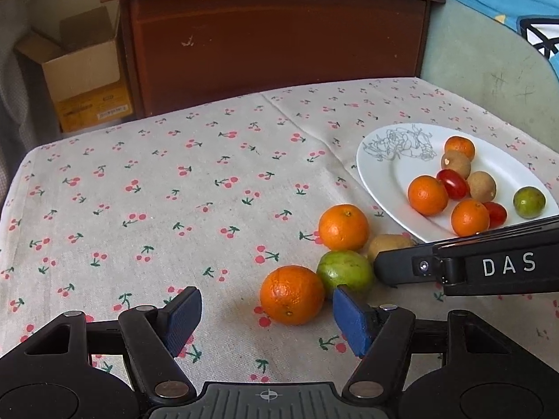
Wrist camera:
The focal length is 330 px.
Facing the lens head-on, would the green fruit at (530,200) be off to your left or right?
Left.
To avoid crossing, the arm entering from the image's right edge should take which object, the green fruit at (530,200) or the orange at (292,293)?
The green fruit.
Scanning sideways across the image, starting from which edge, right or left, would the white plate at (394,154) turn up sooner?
Right.
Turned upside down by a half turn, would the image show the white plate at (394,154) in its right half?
No.
